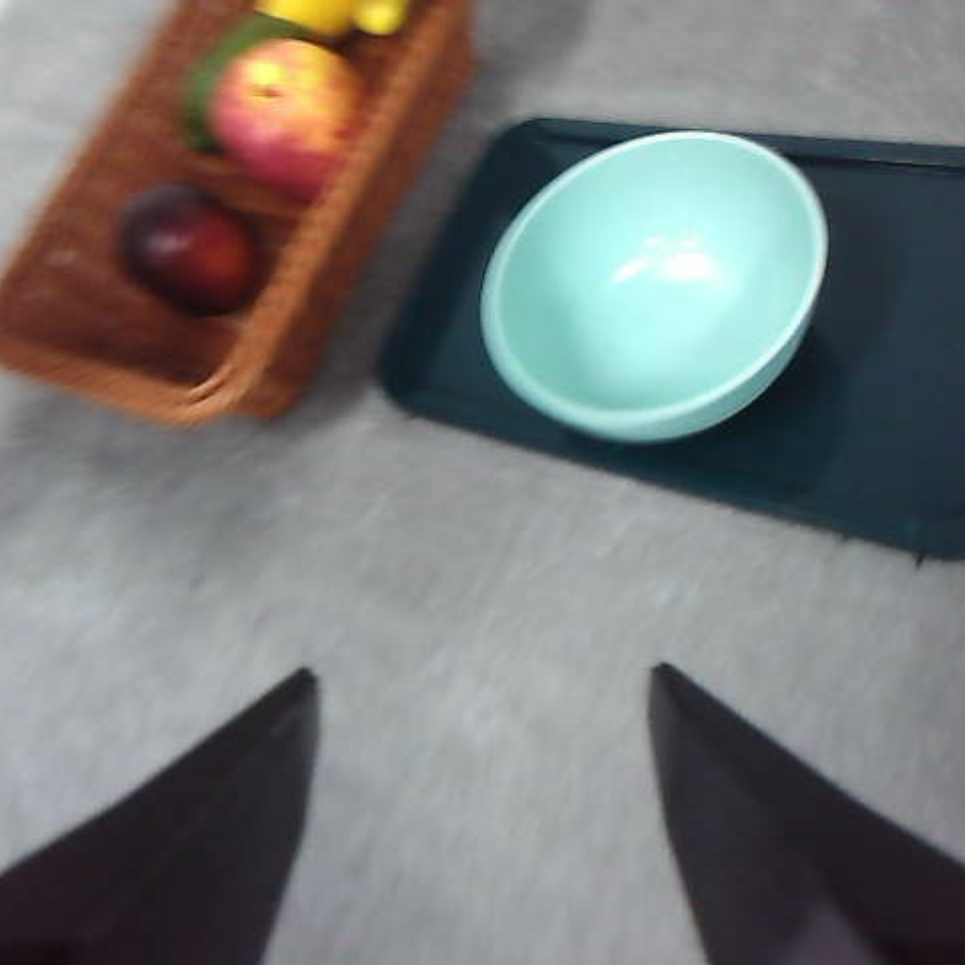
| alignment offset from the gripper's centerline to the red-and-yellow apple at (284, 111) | left by 9.1 cm, then up by 7.9 cm |
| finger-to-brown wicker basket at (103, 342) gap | 44.2 cm |
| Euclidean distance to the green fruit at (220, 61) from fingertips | 43.9 cm |
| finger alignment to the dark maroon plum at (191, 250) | left by 13.6 cm, then up by 1.8 cm |
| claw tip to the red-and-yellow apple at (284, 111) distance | 37.5 cm |
